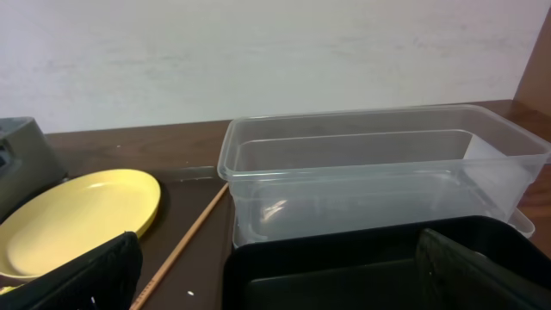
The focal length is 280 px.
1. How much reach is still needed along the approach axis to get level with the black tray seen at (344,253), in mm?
approximately 133 millimetres
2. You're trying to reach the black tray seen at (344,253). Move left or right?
right
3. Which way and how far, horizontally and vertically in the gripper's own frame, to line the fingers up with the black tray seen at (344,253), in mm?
right by 68 millimetres, then down by 128 millimetres
